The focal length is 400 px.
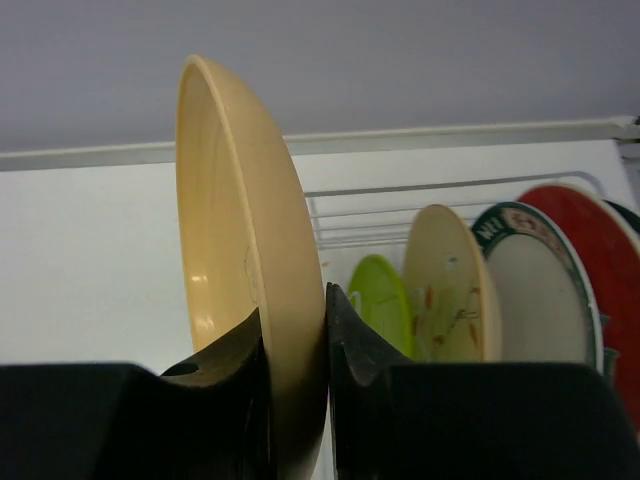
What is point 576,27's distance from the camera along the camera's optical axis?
399mm

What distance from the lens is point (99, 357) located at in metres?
0.454

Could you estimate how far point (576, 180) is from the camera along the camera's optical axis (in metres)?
0.493

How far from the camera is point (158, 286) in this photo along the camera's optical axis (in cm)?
48.2

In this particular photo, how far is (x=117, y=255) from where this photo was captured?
1.645 feet

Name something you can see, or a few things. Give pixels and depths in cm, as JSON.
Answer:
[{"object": "glossy tan-orange plate", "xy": [225, 221], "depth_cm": 22.4}, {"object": "lime green plate", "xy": [385, 301], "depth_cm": 34.1}]

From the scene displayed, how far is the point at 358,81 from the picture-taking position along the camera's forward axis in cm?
45.9

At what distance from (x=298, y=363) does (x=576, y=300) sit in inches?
9.79

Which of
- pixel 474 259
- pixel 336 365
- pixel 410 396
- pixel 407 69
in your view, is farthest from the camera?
pixel 407 69

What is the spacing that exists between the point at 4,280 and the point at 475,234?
570 millimetres

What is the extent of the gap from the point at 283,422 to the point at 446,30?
422 mm

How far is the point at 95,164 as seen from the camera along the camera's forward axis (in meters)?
0.559

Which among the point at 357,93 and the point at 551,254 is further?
the point at 357,93

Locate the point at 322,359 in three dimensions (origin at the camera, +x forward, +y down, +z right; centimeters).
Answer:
(9.9, 2.9, 0.0)

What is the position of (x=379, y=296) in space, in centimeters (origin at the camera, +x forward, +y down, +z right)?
(35.1, 4.7, 5.1)

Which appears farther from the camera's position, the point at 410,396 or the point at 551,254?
the point at 551,254

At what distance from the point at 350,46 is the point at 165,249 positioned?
325 mm

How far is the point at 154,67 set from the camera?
0.427m
